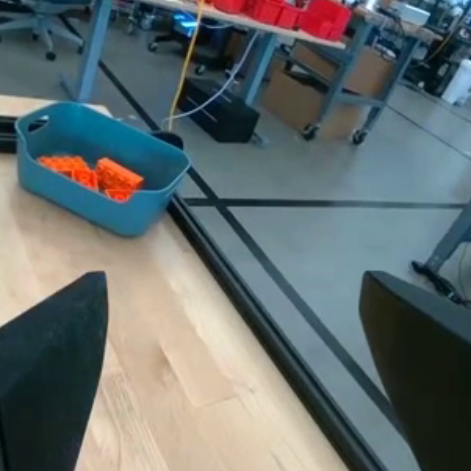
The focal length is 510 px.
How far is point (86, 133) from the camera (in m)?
0.697
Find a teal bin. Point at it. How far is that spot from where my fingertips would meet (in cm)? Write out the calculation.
Where the fingertips would meet: at (234, 291), depth ≈ 10.9 cm
Teal bin: at (66, 130), depth ≈ 69.1 cm
Forward = object depth − fingertip depth = 69.1 − 10.9 = 58.2 cm
Right of the fingertips ≈ -17.3 cm
Down from the fingertips ≈ -12.0 cm
Straight-line distance = √(forward² + right² + down²) = √(58.2² + (-17.3)² + (-12.0)²) = 61.9 cm
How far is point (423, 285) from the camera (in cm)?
257.7
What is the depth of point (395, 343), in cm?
9.1
